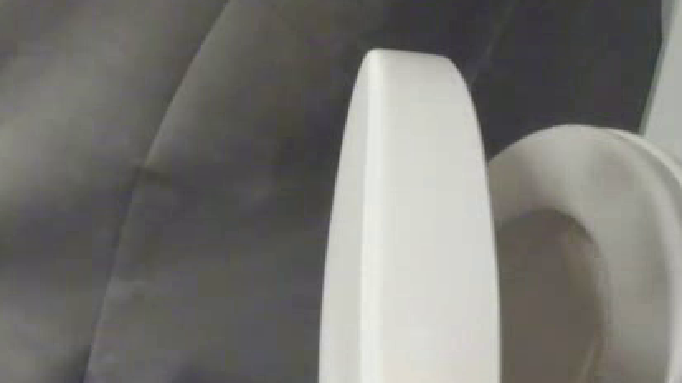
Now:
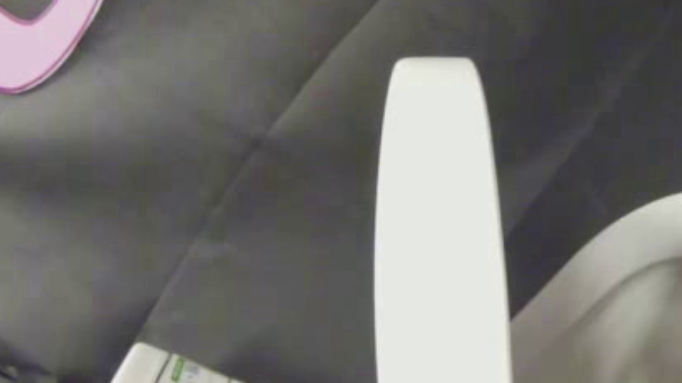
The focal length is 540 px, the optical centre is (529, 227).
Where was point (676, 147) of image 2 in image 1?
[579, 93]
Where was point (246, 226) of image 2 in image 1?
[152, 257]
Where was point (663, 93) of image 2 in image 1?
[544, 39]
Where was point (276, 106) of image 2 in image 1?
[148, 133]
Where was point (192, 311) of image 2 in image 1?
[122, 351]
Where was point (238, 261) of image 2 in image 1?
[154, 293]
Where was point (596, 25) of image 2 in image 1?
out of view
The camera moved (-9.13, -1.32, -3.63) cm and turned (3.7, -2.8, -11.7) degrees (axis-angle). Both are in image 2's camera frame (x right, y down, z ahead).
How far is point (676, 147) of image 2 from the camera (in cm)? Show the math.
In image 1: (579, 93)
Lens distortion: too large to triangulate
Estimated depth ≈ 83.3 cm
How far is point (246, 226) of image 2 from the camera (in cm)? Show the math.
In image 1: (152, 257)
Lens distortion: too large to triangulate
Estimated depth ≈ 61.0 cm
